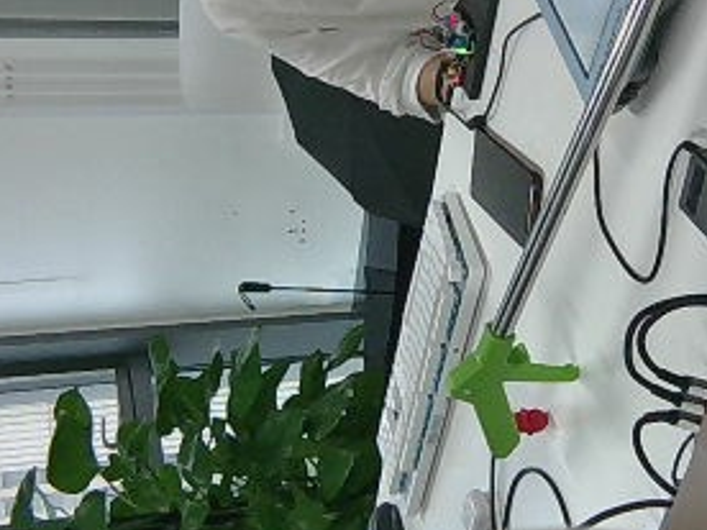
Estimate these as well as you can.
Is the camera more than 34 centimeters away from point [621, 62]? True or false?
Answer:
true
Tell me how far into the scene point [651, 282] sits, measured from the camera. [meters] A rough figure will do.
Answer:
about 0.88 meters
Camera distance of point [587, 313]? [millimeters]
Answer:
about 991 millimeters
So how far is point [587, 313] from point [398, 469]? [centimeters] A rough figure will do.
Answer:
about 58 centimeters
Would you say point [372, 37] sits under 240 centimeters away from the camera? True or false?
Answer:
true
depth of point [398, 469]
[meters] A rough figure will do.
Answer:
about 1.51 meters
